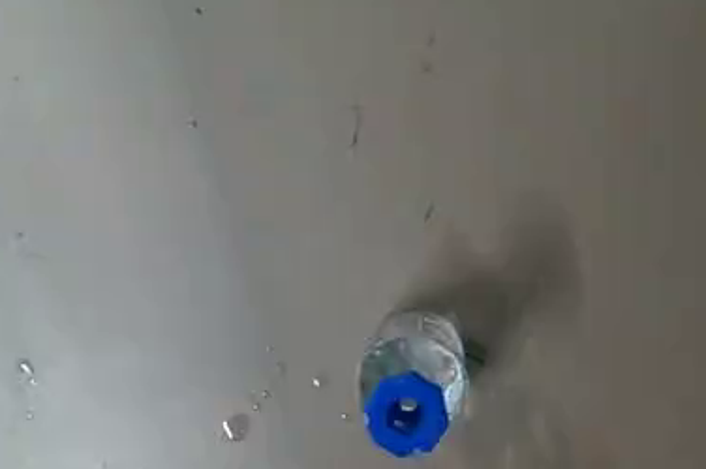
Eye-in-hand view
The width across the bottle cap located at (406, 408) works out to 3 cm.
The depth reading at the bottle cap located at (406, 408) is 31 cm.
